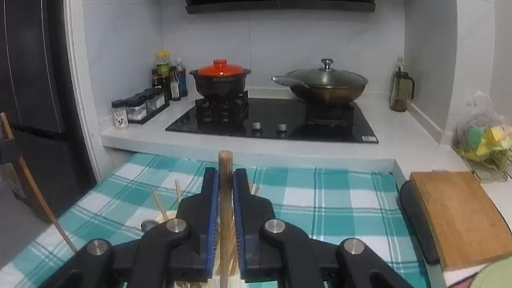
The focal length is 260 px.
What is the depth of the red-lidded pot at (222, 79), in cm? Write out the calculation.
Physical size ≈ 19.7 cm
Edges: (194, 78), (245, 78)
Apparent size = 245 - 194 = 51 px
Depth = focal length * physical size / apparent size = 260 * 19.7 / 51 = 100.4 cm
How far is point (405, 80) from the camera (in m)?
0.882
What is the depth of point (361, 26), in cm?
100.8
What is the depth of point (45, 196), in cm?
115.0
